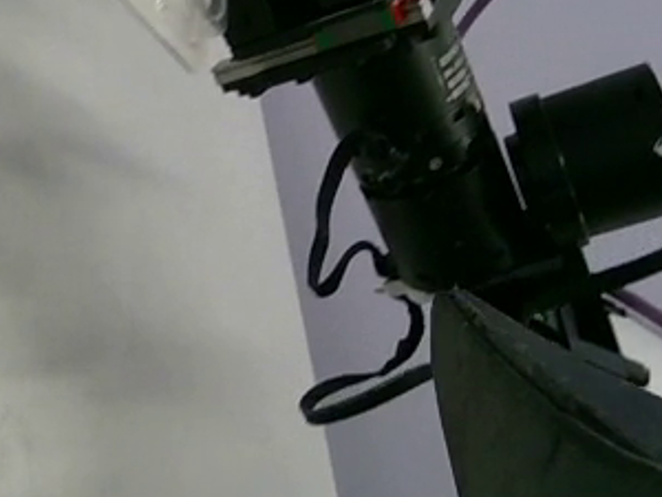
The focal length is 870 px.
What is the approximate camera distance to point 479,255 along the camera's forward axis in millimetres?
337

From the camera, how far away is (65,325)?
1.479 feet

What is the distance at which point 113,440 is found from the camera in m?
0.472

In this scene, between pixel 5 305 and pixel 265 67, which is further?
pixel 5 305

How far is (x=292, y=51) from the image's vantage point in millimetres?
284

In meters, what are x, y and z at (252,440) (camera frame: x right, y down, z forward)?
(-0.061, 0.146, 0.669)

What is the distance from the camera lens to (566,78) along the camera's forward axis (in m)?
0.891

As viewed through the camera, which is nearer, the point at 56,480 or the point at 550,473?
the point at 550,473

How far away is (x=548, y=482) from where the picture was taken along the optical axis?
101mm

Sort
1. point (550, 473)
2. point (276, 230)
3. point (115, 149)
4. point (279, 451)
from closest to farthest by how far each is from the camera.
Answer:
point (550, 473)
point (115, 149)
point (279, 451)
point (276, 230)

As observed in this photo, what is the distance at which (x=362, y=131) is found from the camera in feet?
1.035

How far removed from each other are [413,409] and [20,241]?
0.544 meters

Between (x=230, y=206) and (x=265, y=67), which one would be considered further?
(x=230, y=206)

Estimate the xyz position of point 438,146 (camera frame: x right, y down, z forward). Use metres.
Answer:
(0.038, -0.037, 0.317)

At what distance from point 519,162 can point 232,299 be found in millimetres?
405

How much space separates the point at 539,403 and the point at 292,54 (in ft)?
0.665

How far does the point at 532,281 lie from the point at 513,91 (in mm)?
597

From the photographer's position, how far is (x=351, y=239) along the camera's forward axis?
92.0cm

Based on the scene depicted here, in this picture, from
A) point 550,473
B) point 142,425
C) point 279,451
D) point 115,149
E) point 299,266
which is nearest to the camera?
point 550,473

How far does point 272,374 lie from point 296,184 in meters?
0.273

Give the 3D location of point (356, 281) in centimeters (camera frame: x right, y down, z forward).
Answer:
(2.5, 3.4, 92.2)

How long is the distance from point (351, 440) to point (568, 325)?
580mm

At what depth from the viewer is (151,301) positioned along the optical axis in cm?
55.5
